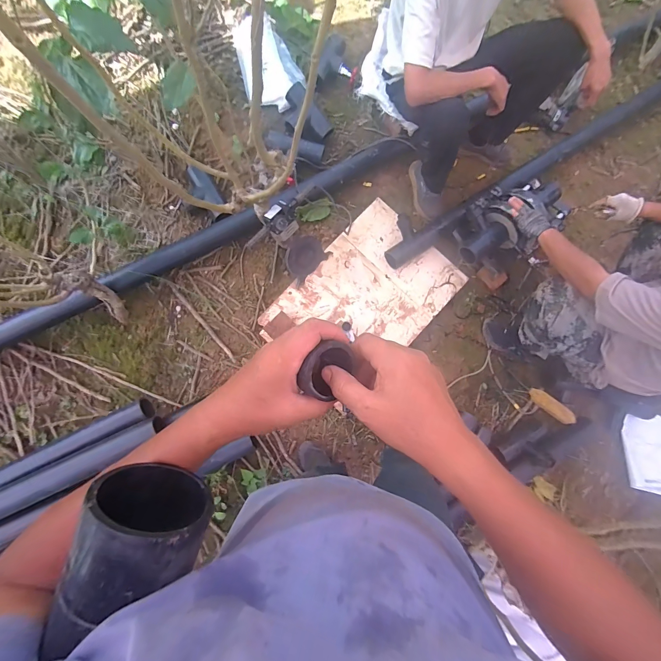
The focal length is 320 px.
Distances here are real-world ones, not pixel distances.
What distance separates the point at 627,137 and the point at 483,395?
141.4 cm

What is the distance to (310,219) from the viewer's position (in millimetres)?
1401

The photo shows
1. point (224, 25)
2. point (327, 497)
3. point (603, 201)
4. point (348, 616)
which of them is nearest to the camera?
point (348, 616)

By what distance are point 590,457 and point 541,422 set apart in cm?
25.5

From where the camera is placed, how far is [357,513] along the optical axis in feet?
1.004

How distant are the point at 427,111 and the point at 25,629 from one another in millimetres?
1371

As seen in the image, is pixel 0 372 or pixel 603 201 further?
pixel 0 372

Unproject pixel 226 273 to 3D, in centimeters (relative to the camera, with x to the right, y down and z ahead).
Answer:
(-44.8, -24.5, 138.8)

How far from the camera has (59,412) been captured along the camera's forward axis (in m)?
1.253

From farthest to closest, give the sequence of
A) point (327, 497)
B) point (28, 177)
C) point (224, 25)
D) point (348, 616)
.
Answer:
1. point (224, 25)
2. point (28, 177)
3. point (327, 497)
4. point (348, 616)

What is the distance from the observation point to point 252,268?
1.383m

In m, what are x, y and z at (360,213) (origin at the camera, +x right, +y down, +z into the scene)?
(0.134, -0.516, 1.413)

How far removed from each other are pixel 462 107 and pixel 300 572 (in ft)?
4.153

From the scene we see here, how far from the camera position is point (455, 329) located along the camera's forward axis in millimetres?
1392

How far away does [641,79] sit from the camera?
61.86 inches

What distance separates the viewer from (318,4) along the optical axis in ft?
4.946

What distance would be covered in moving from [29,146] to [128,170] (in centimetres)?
40.5

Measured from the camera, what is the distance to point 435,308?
4.532 ft

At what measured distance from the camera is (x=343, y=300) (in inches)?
54.32

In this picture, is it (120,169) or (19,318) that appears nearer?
(19,318)

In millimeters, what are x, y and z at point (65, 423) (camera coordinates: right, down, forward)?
(-1022, 357, 1238)

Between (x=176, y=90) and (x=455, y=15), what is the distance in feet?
2.942

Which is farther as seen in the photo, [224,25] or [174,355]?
[224,25]
